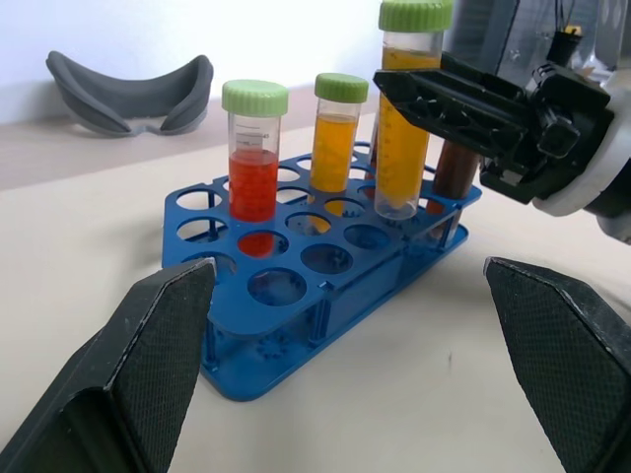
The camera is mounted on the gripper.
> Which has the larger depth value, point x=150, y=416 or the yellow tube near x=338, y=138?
yellow tube near x=338, y=138
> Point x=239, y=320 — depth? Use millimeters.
166
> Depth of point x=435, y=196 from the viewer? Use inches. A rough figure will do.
12
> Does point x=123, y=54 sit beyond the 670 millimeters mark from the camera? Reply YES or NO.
NO
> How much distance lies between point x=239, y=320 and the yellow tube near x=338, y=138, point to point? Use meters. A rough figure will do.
0.15
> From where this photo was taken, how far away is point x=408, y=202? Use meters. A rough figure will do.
0.25
